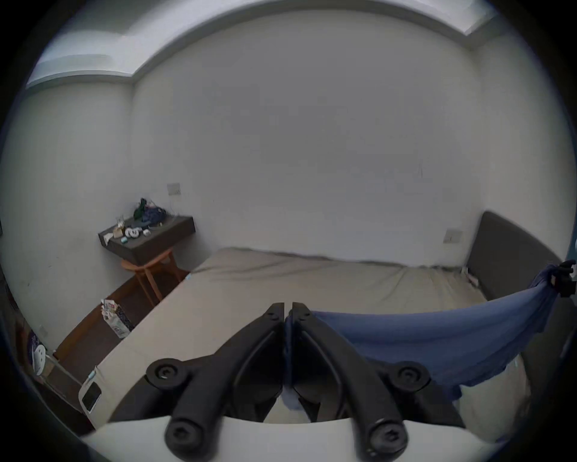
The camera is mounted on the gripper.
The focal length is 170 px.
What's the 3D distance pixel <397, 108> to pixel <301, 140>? 61 cm.
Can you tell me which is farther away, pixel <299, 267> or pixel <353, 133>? Pixel <299, 267>.
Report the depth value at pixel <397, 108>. 67 cm.
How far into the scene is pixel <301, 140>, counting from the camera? 88 cm.
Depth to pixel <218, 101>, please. 87 cm.
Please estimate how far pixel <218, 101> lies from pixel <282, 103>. 46 cm.
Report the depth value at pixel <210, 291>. 83 cm.
